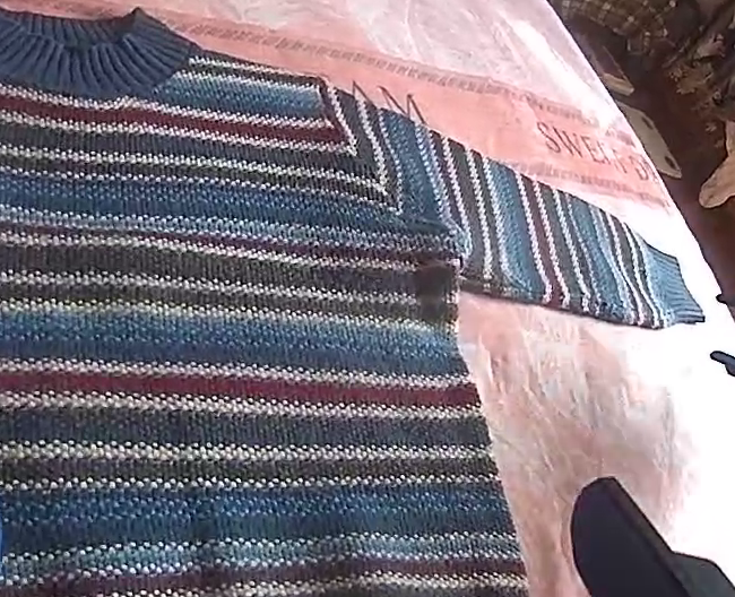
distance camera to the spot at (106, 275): 36.2 cm.
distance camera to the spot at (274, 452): 36.2 cm.
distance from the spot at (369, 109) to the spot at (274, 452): 32.4 cm.
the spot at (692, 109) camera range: 248.3 cm.
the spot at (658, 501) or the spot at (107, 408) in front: The spot at (107, 408).
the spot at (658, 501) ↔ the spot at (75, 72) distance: 55.0 cm.
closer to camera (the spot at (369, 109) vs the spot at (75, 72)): The spot at (75, 72).
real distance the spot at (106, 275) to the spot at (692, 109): 266.9 cm.
